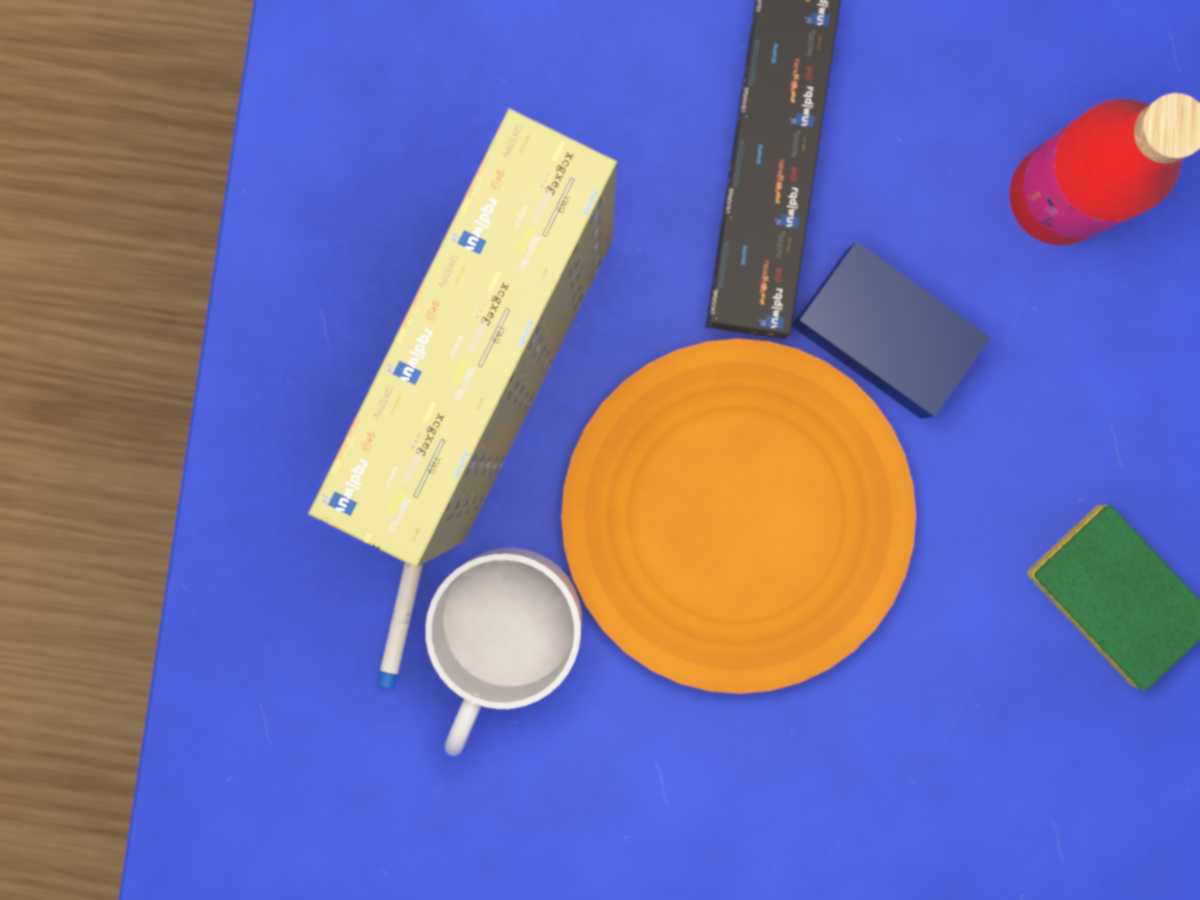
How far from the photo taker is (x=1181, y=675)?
3.770 feet

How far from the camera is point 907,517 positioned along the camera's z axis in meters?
1.13

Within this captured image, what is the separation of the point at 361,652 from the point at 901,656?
31.4 cm

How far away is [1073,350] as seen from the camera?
3.775 ft

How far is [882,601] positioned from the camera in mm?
1127

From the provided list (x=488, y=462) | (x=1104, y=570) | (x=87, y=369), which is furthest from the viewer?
(x=87, y=369)

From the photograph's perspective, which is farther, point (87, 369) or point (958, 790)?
point (87, 369)

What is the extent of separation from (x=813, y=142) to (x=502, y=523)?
28.2cm

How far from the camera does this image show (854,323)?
1.10m

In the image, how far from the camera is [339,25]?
45.37 inches

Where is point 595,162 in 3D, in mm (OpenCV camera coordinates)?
(-2, -124, 849)

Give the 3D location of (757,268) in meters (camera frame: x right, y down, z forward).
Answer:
(0.089, -0.102, 1.111)

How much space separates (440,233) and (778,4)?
233mm

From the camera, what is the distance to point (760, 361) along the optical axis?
113.2 centimetres

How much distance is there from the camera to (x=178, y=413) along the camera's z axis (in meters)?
2.10

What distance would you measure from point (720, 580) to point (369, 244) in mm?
283
